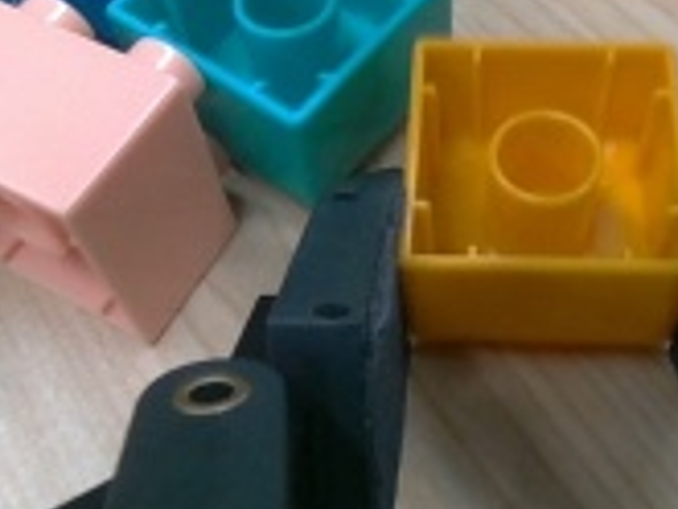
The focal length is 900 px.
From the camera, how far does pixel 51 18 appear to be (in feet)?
0.353

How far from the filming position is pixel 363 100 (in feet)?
0.323

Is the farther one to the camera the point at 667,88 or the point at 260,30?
the point at 260,30

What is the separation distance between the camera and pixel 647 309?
0.083 m

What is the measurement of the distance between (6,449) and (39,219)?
0.105 feet

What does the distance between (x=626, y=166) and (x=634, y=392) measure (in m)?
0.031

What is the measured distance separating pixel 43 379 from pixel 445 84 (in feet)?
0.204

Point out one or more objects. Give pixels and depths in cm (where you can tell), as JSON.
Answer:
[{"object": "pale pink brick", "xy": [39, 149], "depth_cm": 9.4}, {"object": "small orange-yellow plastic brick", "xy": [544, 186]}]

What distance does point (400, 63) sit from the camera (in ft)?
0.358

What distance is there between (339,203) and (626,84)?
3.2 cm

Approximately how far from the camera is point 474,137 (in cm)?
9.4

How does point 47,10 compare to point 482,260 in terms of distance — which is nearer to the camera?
point 482,260

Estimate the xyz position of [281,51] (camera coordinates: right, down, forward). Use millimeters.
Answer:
(-7, -25, 112)

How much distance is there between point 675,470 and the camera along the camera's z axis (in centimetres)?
10.2

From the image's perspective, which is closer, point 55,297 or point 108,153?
point 108,153

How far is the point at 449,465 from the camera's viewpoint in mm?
106

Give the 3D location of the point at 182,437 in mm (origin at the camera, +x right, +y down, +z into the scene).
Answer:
(-10, 12, 65)

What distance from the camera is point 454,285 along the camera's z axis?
0.083m
